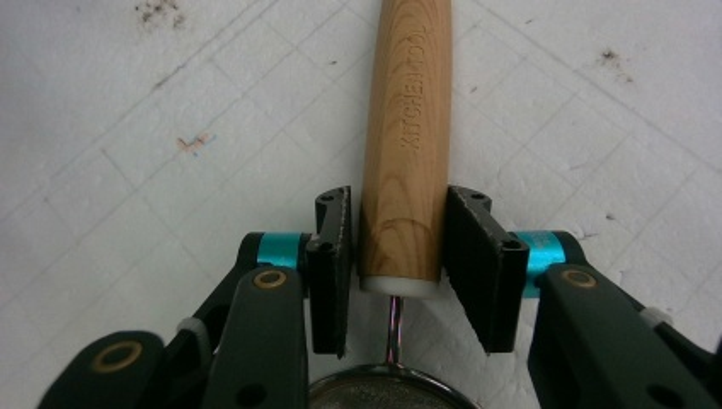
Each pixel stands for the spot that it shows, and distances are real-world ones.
Could you work out the distance between pixel column 533, row 152 and pixel column 593, row 200?
Answer:
22 mm
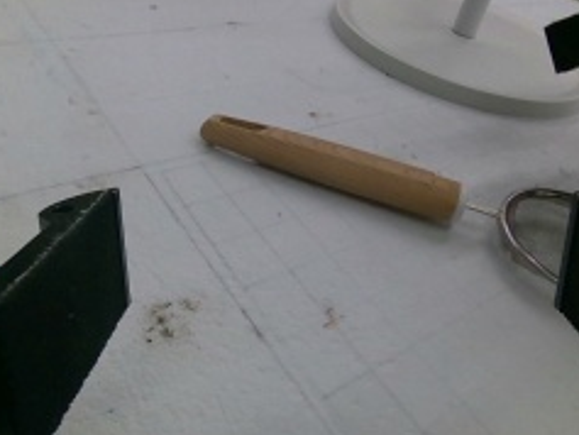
Could you work out the distance between pixel column 265, row 223 and pixel column 458, row 384?
a. 157 mm
b. 95 mm
Answer:
b
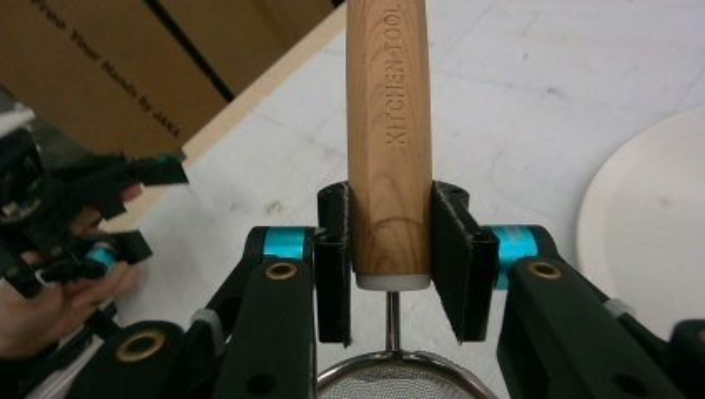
Could you work out the distance between pixel column 674, row 77 and pixel column 674, row 65?
Answer:
13 mm
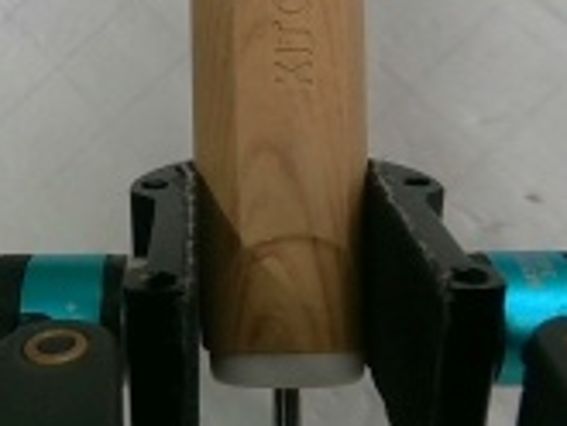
Could you work out the distance between pixel column 283, row 348 and pixel column 424, row 60?
a. 82 mm
b. 131 mm
Answer:
a
